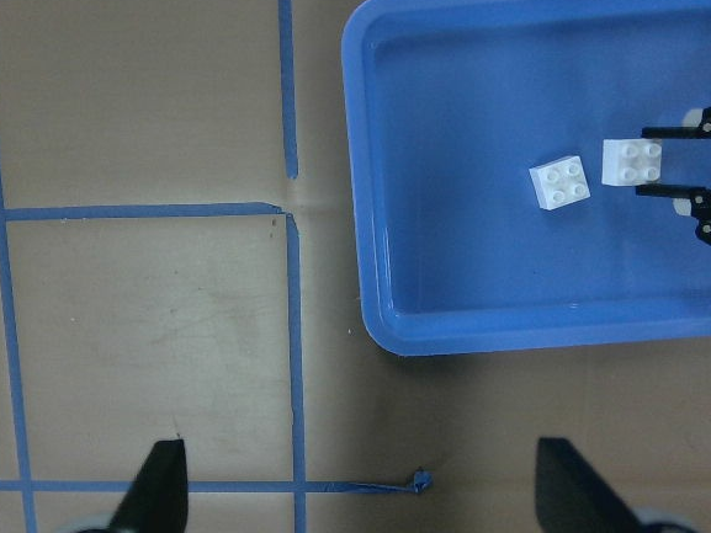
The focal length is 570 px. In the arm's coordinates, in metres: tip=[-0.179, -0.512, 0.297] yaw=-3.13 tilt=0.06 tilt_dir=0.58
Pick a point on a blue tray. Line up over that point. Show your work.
Blue tray: at (482, 83)
Where the gripper would land: (353, 259)
Error right in the image ≈ 0.100 m
Error up in the image ≈ 0.137 m
Image right, in the arm's axes = (cos(yaw), sin(yaw)) = (cos(-3.13), sin(-3.13)) = (-1.000, -0.012)
Image up, in the arm's axes = (-sin(yaw), cos(yaw)) = (0.012, -1.000)
Move = error right × image right + error up × image up = 0.100 × (-1.000, -0.012) + 0.137 × (0.012, -1.000) = (-0.098, -0.138) m
Target = tip + move = (-0.179, -0.512) + (-0.098, -0.138) = (-0.277, -0.650) m
Distance to move = √((-0.098)² + (-0.138)²) = 0.169 m
Lined up before moving (within 0.02 m)? 0.169 ≥ 0.02, so no
